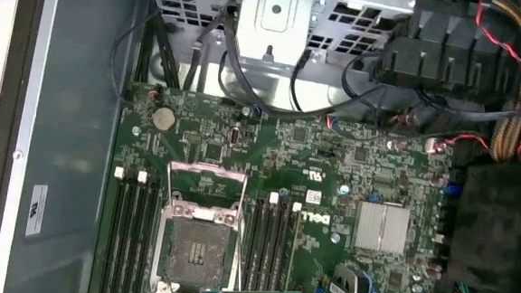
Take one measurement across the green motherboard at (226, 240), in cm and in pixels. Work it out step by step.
True size ≈ 29.9 cm
Edge pixels: (101, 222), (427, 271)
Apparent size = sqrt((427 - 101)^2 + (271 - 222)^2) = 330 px
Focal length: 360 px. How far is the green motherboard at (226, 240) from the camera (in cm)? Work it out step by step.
Distance from the camera = focal length * true size / apparent size = 360 * 29.9 / 330 = 32.6 cm
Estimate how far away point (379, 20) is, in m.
0.265
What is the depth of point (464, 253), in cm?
28.4
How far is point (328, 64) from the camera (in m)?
0.341
